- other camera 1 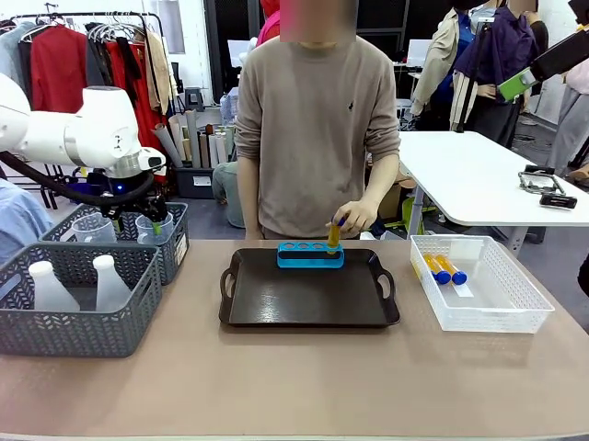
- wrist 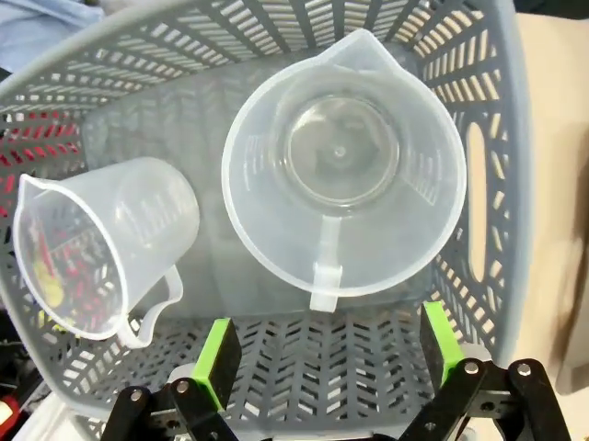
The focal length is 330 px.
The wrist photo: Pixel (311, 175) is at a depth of 9.3 inches.
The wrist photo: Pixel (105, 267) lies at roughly 8.2 inches from the camera.
